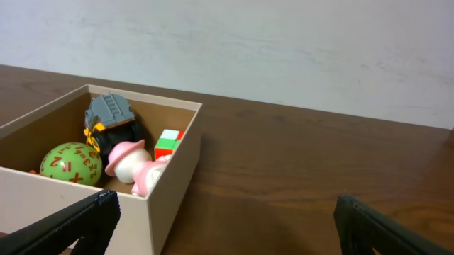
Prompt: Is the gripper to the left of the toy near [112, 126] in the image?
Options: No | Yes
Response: No

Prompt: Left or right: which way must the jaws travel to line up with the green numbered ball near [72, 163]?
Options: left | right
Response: left

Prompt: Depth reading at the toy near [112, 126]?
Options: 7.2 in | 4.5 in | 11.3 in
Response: 11.3 in

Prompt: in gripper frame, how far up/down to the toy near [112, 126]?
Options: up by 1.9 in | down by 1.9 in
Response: down by 1.9 in

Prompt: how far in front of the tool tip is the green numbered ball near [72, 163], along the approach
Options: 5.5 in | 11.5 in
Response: 5.5 in

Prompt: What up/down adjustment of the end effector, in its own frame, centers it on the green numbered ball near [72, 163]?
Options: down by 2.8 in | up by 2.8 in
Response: down by 2.8 in

